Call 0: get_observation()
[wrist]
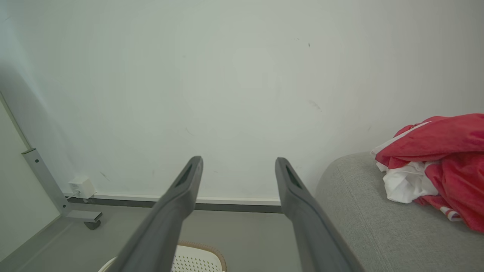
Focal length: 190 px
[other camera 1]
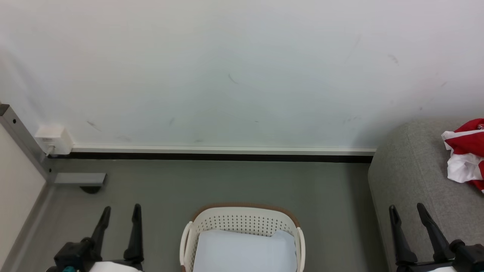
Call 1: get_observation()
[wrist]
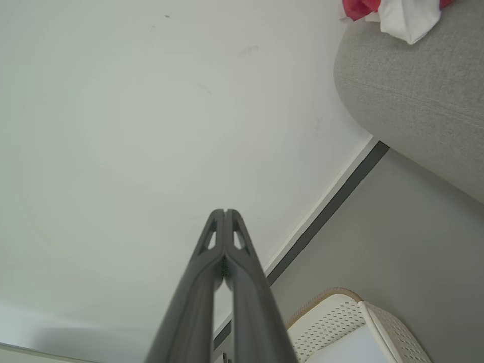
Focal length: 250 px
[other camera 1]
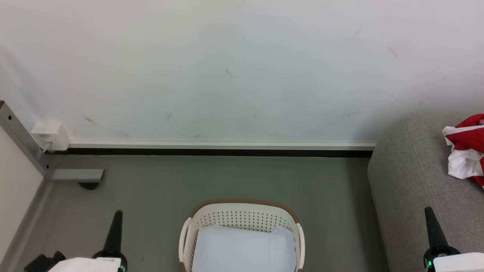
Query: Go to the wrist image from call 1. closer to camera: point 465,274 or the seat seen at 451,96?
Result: The seat seen at 451,96.
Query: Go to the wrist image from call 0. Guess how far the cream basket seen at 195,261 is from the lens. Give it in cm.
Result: ~51.5cm.
